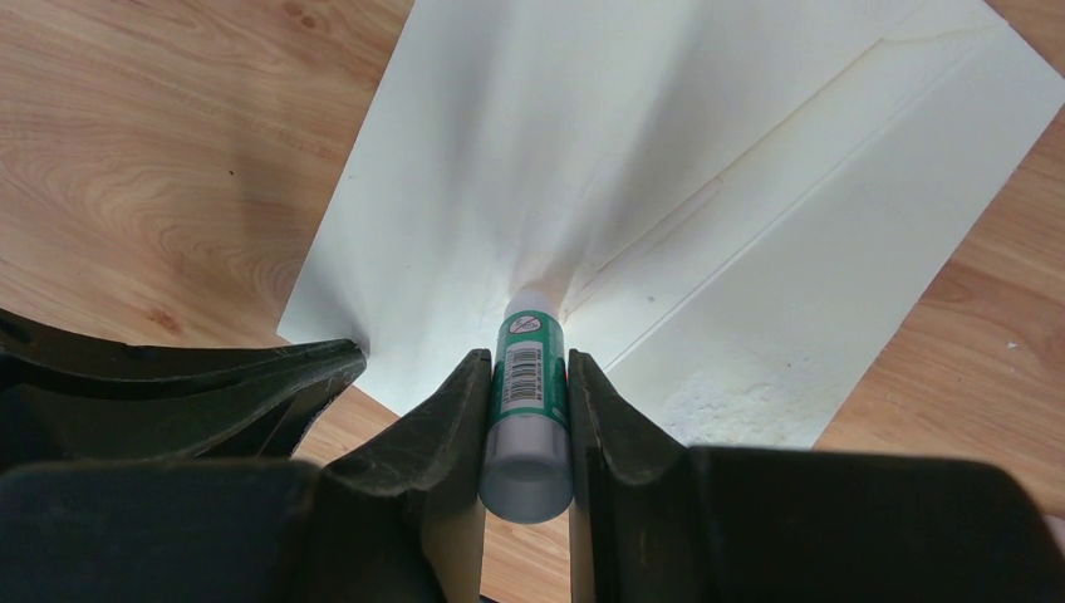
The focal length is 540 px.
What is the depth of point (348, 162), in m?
0.171
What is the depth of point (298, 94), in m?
0.163
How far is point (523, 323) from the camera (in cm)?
15.2
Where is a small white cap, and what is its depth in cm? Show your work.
Location: (526, 474)
Endpoints: (526, 415), (526, 523)
Size in the image = 523 − 415 = 108 px
True size ≈ 2.1 cm
Depth = focal length × true size ÷ size in the image = 540 × 2.1 ÷ 108 = 10.5 cm
